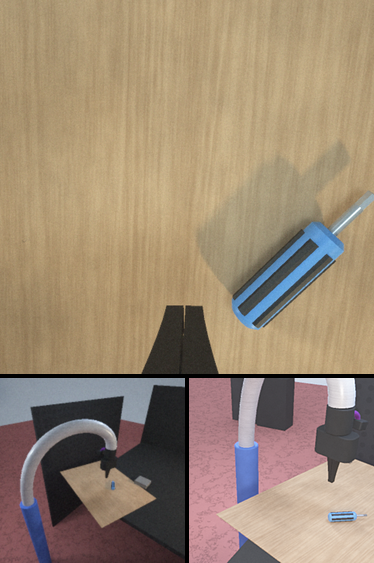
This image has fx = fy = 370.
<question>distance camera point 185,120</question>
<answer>8.4 inches</answer>
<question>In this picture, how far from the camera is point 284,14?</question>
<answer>7.9 inches</answer>
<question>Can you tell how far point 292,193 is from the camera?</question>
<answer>8.6 inches</answer>
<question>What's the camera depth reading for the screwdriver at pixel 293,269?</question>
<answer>8.0 inches</answer>
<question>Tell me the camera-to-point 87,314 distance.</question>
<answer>9.5 inches</answer>
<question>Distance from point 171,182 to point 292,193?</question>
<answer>2.8 inches</answer>
